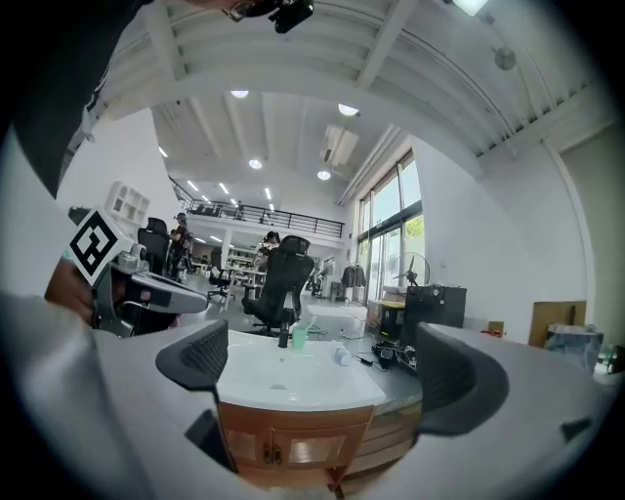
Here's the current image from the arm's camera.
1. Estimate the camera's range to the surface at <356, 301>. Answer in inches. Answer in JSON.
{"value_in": 231.0}
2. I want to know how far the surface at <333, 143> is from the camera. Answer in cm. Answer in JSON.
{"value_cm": 459.5}
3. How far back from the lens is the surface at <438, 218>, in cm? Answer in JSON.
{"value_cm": 224.9}
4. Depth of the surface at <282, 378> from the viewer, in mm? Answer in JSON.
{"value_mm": 404}
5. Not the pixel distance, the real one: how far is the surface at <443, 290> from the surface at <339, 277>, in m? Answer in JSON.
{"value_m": 5.714}
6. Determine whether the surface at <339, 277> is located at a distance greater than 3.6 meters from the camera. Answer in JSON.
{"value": true}
